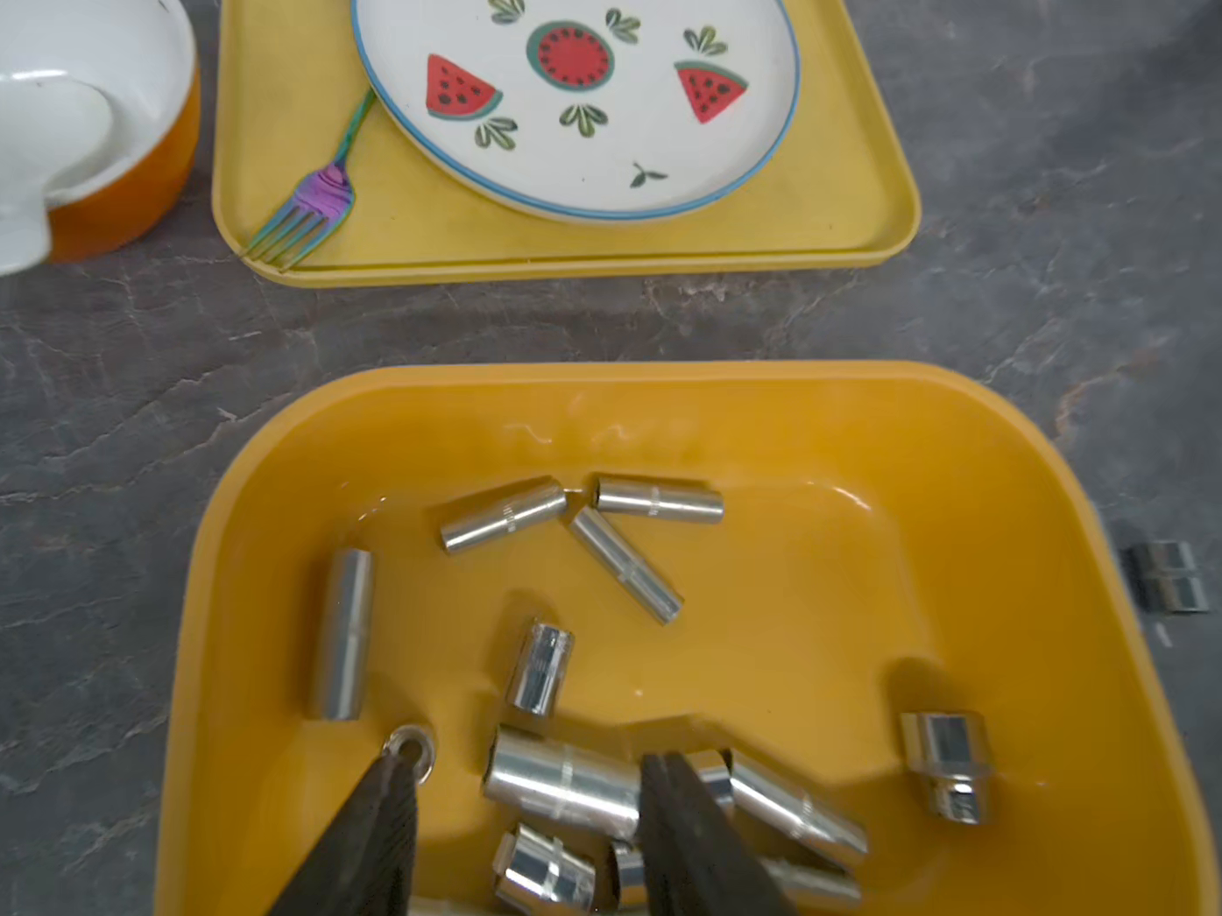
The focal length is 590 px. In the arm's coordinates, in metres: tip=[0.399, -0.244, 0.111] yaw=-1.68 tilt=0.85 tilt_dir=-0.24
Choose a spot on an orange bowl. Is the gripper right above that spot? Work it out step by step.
Orange bowl: pixel (126, 187)
Where the gripper would land: (477, 735)
Gap right in the picture ≈ -0.116 m
Gap up in the picture ≈ 0.148 m
Picture right, in the arm's axes = (cos(yaw), sin(yaw)) = (cos(-1.68), sin(-1.68)) = (-0.109, -0.994)
Picture up, in the arm's axes = (-sin(yaw), cos(yaw)) = (0.994, -0.109)
Move = gap right * picture right + gap up * picture up = -0.116 * (-0.109, -0.994) + 0.148 * (0.994, -0.109) = (0.160, 0.099) m
Goal = tip + move = (0.399, -0.244) + (0.160, 0.099) = (0.559, -0.145) m
Length of the move = sqrt(0.160^2 + 0.099^2) = 0.188 m
Lined up (within 0.02 m)? 0.188 >= 0.02, so no
